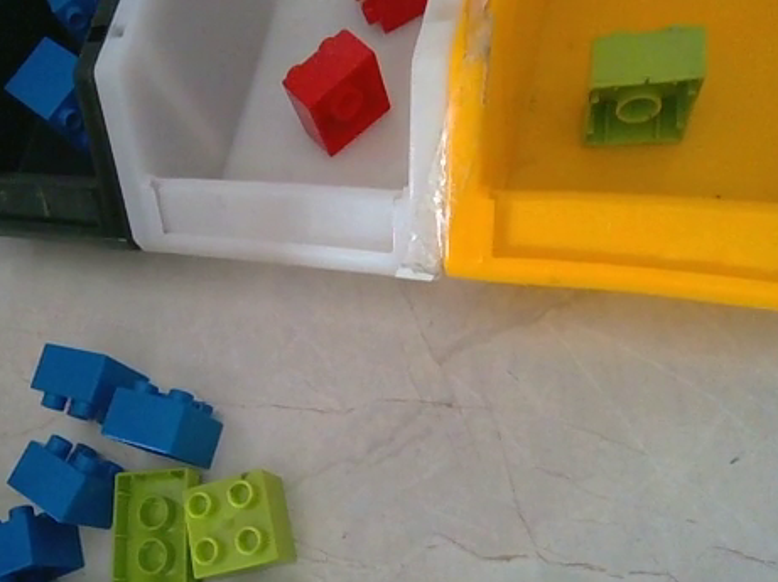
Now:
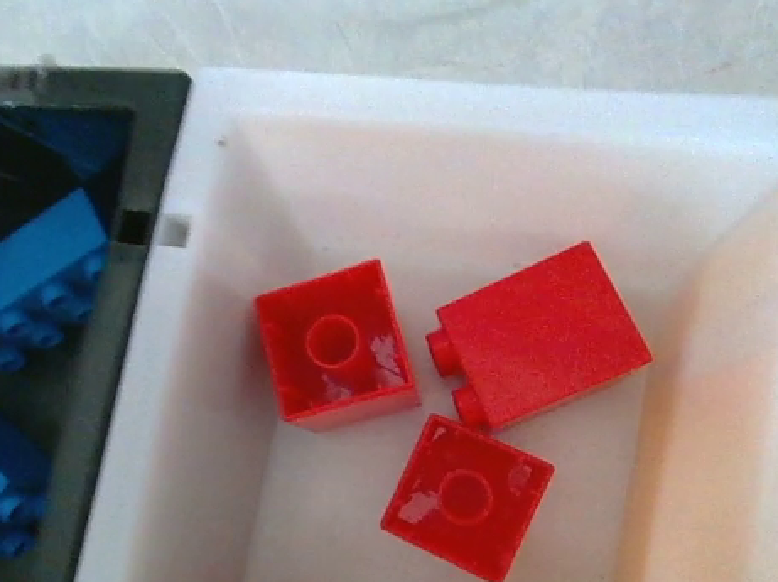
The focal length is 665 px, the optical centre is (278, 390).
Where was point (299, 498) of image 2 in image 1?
[275, 84]
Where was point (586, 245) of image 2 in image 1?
out of view
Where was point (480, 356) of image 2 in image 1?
out of view
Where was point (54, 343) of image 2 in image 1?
hidden
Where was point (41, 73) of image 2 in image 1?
out of view
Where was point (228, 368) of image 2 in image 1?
out of view
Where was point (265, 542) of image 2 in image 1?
[252, 113]
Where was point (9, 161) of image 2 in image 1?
out of view
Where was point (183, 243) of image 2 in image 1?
out of view
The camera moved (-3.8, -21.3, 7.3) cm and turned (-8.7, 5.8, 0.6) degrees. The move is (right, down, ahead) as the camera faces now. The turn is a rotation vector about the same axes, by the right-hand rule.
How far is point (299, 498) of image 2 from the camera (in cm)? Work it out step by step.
Same point in image 1: (275, 84)
Lens distortion: small
Without the rotation = (275, 84) rotated by (8.7, -5.8, -0.6) degrees = (200, -51)
Disparity in y = -51 − 498 = -549 px
Pixels from centre = -51 − 390 = -441 px
Depth = (focal length × move down − pixels from centre × move ahead) ÷ disparity = (665 × (-21.3) − (-441) × 7.3) ÷ (-549) = (-14164.5 − (-3219.3)) ÷ (-549) = -10945.2 ÷ (-549) = 19.9 cm
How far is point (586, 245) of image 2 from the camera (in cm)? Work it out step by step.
Same point in image 1: out of view, so can't triangulate
Estimated depth ≈ 15.4 cm
